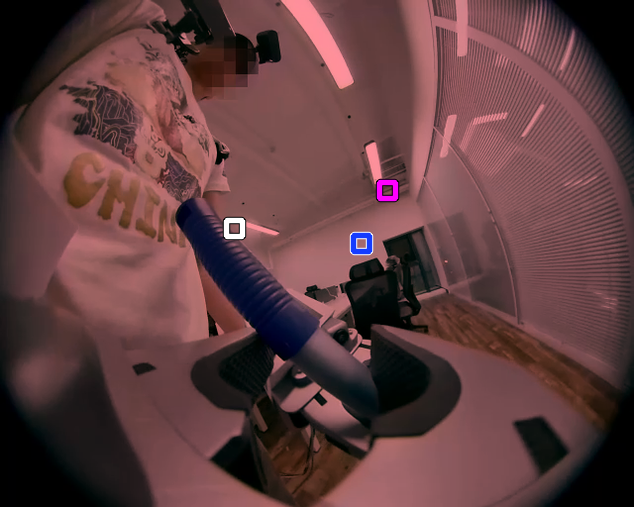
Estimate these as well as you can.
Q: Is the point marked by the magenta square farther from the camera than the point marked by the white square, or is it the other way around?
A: The point marked by the white square
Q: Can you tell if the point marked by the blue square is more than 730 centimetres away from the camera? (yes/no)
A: No
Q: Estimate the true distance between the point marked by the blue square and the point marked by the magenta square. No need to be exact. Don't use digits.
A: One hundred sixty-three centimetres
